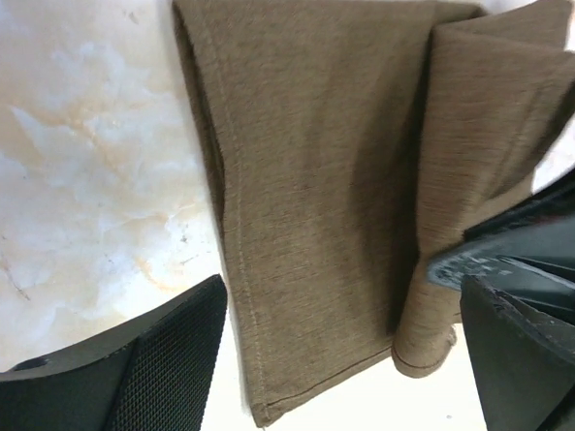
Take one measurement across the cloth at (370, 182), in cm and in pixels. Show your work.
Physical size: about 16.0 cm
Endpoints: (217, 213), (545, 149)
Size in pixels = sqrt((545 - 217)^2 + (213 - 149)^2) = 334 px
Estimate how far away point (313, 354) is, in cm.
27.2
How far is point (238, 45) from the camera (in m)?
0.20
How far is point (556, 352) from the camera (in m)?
0.08
